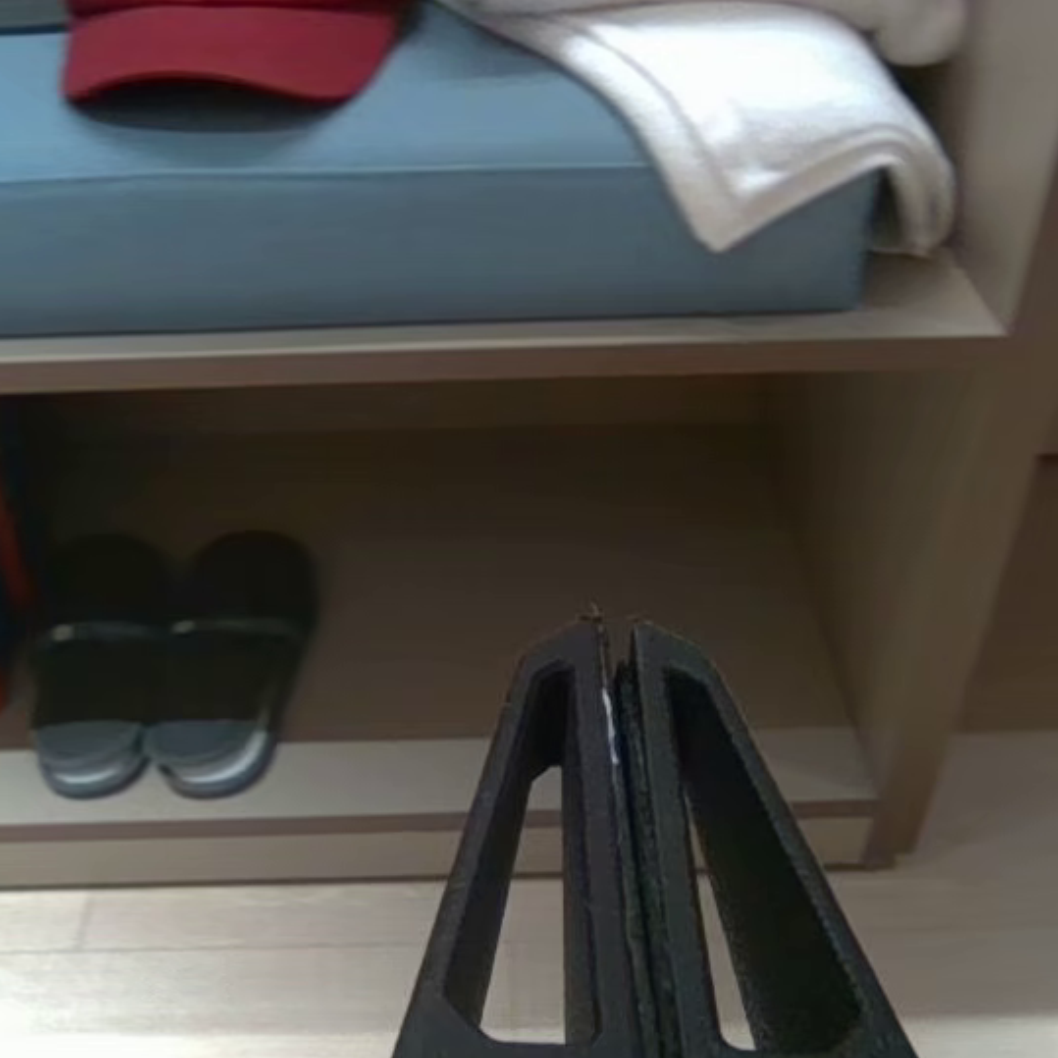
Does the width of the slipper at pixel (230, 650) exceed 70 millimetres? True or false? True.
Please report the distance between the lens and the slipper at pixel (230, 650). 970 millimetres.
